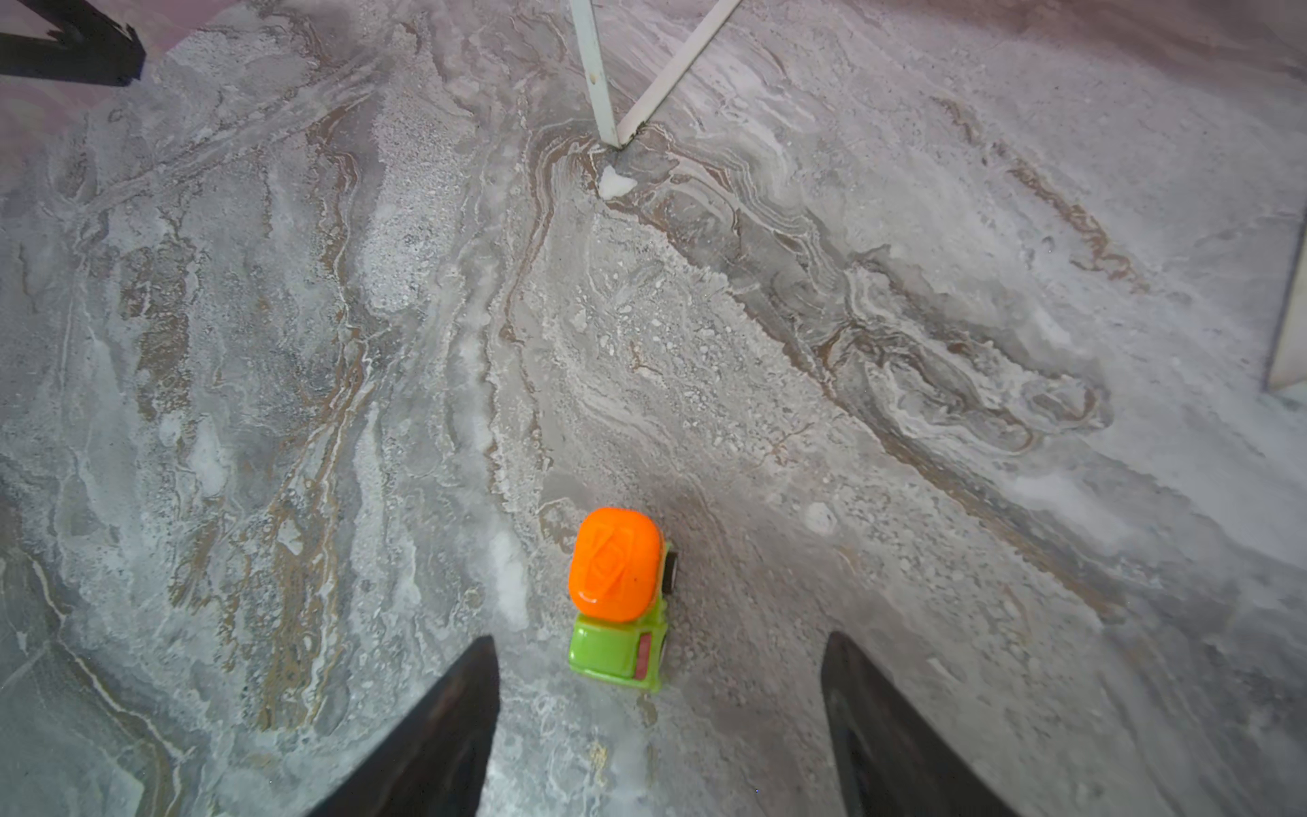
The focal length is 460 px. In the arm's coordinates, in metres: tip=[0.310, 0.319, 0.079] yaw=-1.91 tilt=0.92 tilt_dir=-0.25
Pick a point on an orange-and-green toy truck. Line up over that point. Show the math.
Orange-and-green toy truck: pixel (623, 559)
Going straight down, the gripper lands at: (681, 653)
Gap right in the picture ≈ -0.012 m
Gap up in the picture ≈ 0.022 m
Picture right, in the arm's axes = (cos(yaw), sin(yaw)) = (cos(-1.91), sin(-1.91)) = (-0.333, -0.943)
Picture up, in the arm's axes = (-sin(yaw), cos(yaw)) = (0.943, -0.333)
Move = gap right * picture right + gap up * picture up = -0.012 * (-0.333, -0.943) + 0.022 * (0.943, -0.333) = (0.025, 0.004) m
Goal = tip + move = (0.310, 0.319) + (0.025, 0.004) = (0.335, 0.323) m
Length of the move = sqrt(0.025^2 + 0.004^2) = 0.025 m
Lined up before moving (within 0.02 m)? 0.025 >= 0.02, so no
